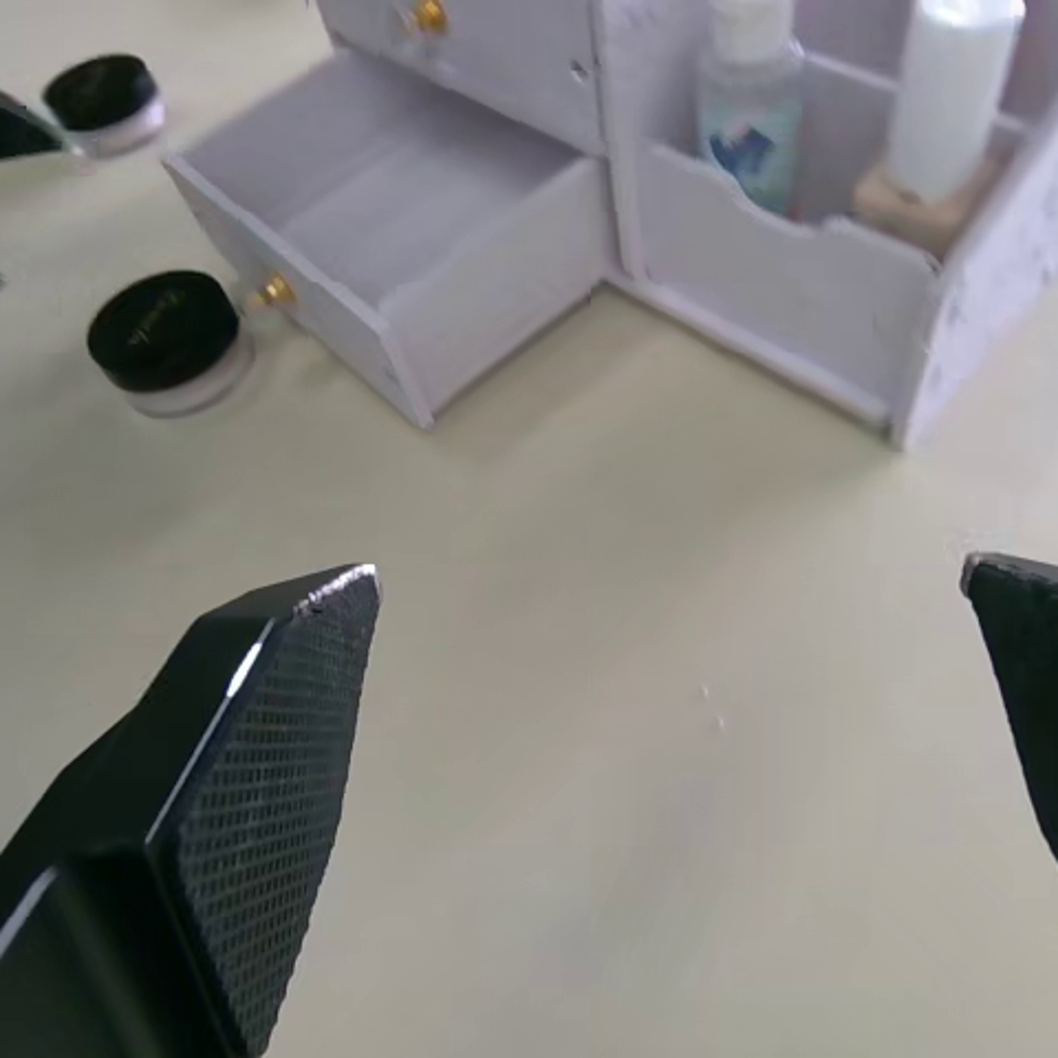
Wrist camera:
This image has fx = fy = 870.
The real-world width of the compact at pixel (166, 340) is close to 0.05 metres.
Comparing the bottle at pixel (754, 60) and the compact at pixel (166, 340), the smaller distance from the camera belongs to the bottle.
